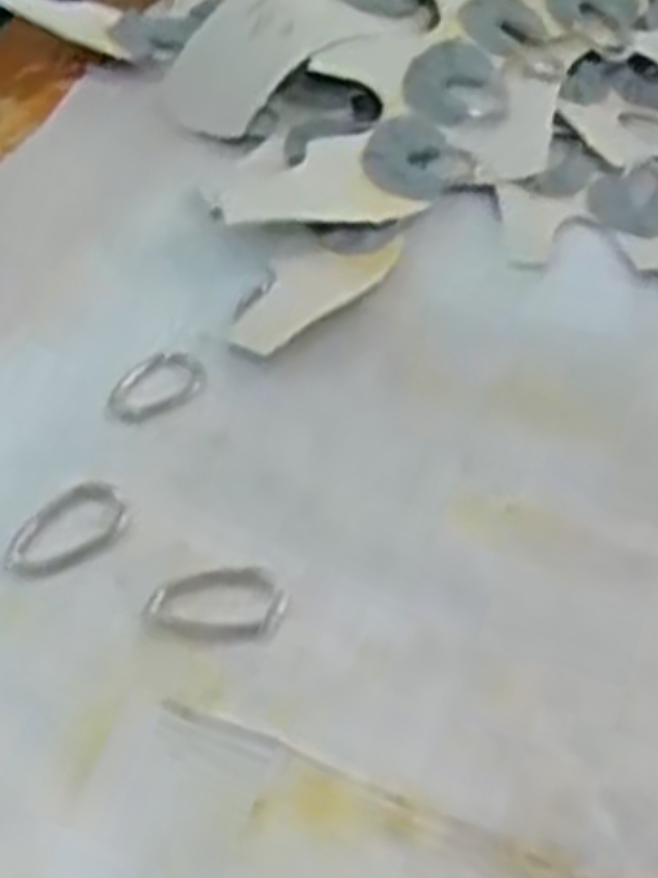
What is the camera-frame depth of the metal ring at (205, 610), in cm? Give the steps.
Edges: (143, 610), (285, 604)
True span across the line of sight ≈ 3.6 cm
Span in the image = √((285 - 143)² + (610 - 604)²) = 142 px
Focal length ≈ 1500 px
Distance = focal length × true span / span in the image = 1500 × 3.6 / 142 = 38.0 cm
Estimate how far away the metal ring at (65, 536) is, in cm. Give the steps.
Edges: (6, 572), (121, 495)
True span across the line of sight ≈ 3.6 cm
Span in the image = √((121 - 6)² + (572 - 495)²) = 138 px
Distance = focal length × true span / span in the image = 1500 × 3.6 / 138 = 39.1 cm
